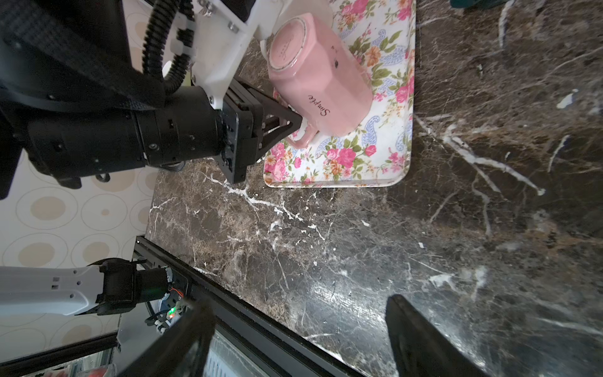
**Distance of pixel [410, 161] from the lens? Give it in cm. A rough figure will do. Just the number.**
20

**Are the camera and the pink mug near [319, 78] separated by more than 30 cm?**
No

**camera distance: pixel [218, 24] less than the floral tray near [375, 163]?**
Yes

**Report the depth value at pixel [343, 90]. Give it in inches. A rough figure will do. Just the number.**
8

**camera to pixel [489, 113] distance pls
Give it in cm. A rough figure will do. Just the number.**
19

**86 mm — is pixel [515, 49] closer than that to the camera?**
No

